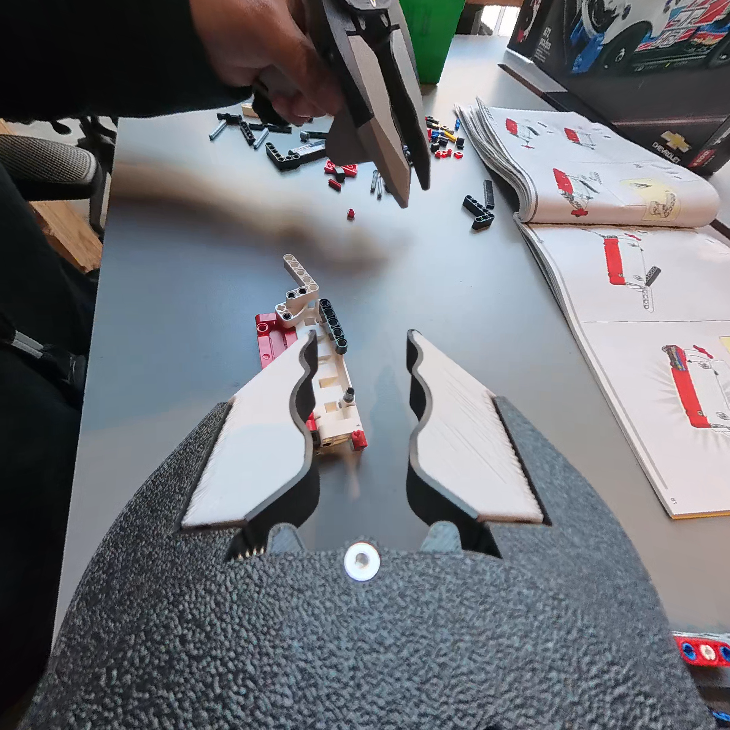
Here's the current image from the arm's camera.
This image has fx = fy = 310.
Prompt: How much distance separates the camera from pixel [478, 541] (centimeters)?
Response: 6.4 cm

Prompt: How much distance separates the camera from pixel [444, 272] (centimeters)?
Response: 25.4 cm

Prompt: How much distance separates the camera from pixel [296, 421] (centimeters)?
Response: 8.5 cm

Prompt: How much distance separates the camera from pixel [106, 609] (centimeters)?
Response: 4.9 cm

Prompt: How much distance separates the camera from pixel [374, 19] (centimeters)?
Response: 20.2 cm

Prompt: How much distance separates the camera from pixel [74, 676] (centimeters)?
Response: 4.2 cm

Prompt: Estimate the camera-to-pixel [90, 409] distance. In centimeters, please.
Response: 17.0 cm

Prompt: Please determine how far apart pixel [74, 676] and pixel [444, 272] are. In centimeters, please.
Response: 26.5 cm

